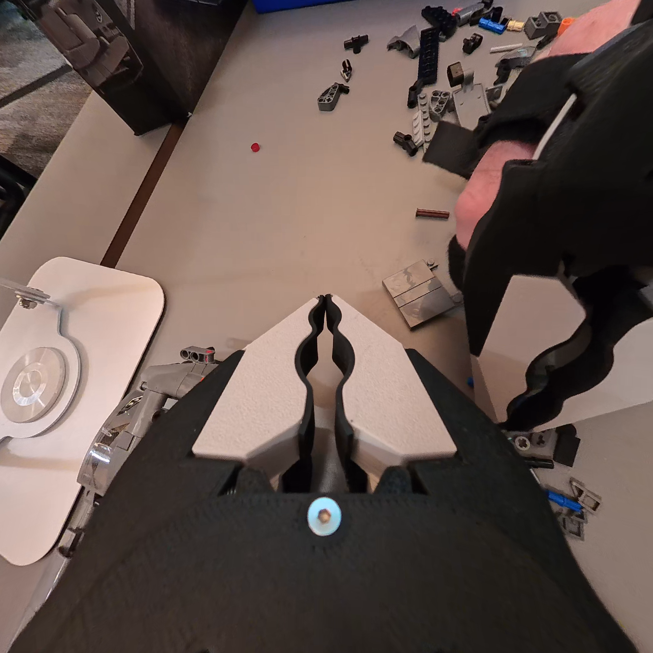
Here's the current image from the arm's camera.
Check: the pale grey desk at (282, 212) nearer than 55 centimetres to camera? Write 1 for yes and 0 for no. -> 1
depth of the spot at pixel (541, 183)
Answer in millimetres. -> 72 millimetres.
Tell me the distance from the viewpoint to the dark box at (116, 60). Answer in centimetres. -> 24.6 centimetres.
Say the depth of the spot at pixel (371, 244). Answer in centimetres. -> 21.1 centimetres.
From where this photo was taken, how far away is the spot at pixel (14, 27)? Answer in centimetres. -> 225.3 centimetres.
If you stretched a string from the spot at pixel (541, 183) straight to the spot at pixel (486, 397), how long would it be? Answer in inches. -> 3.7 inches.
